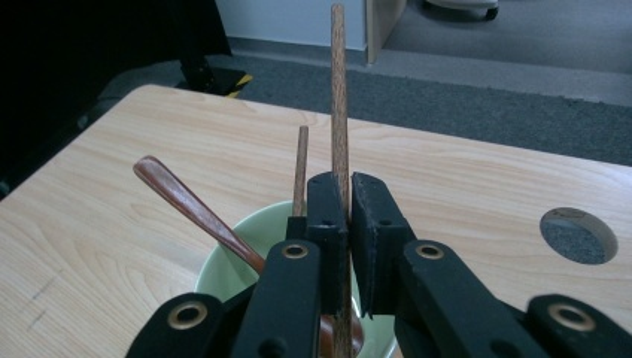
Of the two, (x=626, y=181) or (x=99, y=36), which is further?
(x=99, y=36)

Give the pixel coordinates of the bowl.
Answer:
(224, 269)

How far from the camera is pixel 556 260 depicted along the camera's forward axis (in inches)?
9.40

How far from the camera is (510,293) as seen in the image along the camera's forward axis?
0.229 m

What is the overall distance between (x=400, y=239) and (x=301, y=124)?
312 millimetres

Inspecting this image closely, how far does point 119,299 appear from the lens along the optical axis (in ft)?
0.875

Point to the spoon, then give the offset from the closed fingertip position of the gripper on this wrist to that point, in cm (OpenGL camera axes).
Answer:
(185, 205), offset (-9.1, -1.0, -9.2)

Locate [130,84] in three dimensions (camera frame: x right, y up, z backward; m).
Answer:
(-0.937, 0.479, -1.634)

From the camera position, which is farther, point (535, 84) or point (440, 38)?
point (440, 38)

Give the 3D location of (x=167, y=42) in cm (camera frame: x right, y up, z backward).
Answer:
(-66.6, 61.6, -145.6)

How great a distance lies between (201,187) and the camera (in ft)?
1.096

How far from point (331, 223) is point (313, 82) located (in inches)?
56.68

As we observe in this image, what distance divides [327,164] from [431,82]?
1165mm

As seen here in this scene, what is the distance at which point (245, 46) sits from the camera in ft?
5.530

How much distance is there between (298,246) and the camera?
70 millimetres

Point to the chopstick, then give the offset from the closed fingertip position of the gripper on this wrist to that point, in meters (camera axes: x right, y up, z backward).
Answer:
(339, 112), offset (0.000, 0.030, -0.003)

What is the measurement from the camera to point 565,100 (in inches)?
45.66

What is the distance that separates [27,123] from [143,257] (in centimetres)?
132.7

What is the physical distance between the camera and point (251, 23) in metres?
1.580

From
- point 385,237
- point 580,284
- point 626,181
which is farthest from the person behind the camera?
point 626,181
